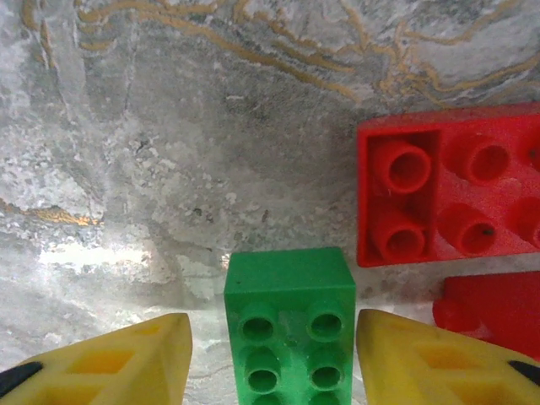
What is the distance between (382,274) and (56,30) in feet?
0.345

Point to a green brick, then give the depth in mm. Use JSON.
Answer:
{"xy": [289, 325], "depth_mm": 81}

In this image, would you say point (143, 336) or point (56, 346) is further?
point (56, 346)

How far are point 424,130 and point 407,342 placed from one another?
0.147ft

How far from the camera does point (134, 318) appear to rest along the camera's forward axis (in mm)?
103

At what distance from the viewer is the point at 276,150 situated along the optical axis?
0.278 ft

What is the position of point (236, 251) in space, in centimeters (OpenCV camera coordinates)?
(-1.0, 1.4, 9.5)

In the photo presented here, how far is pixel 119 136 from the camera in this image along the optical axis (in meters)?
0.083

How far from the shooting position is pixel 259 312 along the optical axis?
7.7cm

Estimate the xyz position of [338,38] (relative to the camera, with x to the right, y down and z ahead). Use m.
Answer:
(0.016, -0.038, 0.076)

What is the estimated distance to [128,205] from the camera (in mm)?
90

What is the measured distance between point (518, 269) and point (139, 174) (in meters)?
0.113

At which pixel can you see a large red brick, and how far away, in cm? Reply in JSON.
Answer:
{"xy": [447, 190], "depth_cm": 6.9}

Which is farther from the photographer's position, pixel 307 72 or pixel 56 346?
pixel 56 346

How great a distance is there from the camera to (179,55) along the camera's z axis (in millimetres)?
77

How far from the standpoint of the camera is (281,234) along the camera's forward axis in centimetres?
9.3

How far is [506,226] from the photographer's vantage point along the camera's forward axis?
7.2cm

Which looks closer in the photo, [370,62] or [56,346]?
[370,62]
